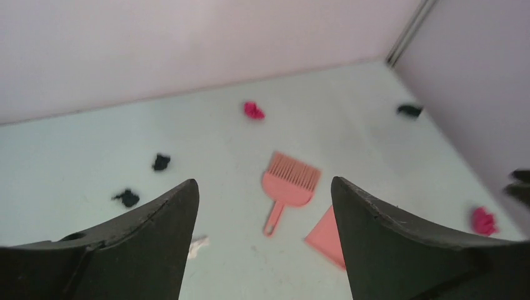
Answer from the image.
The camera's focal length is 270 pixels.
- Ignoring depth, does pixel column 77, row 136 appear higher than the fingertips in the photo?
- Yes.
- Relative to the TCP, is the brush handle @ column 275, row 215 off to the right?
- Yes.
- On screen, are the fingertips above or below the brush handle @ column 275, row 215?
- Above.
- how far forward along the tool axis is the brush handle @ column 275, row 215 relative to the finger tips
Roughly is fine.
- Approx. 0.17 meters.
